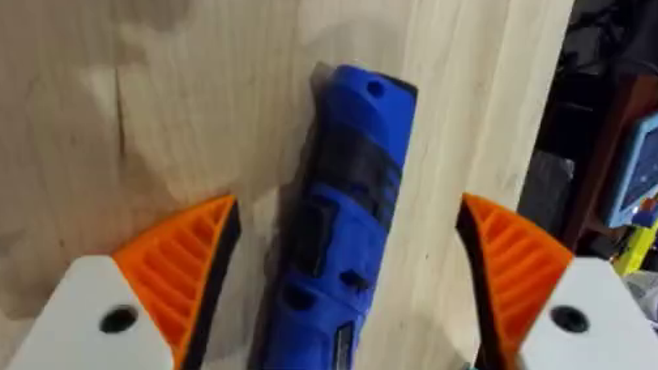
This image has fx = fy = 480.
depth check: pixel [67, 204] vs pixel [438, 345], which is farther pixel [438, 345]
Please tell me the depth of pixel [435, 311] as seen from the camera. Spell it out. three hundred seventy-one millimetres
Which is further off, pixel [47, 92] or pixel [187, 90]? pixel [187, 90]
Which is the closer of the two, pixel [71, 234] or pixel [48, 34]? pixel [48, 34]
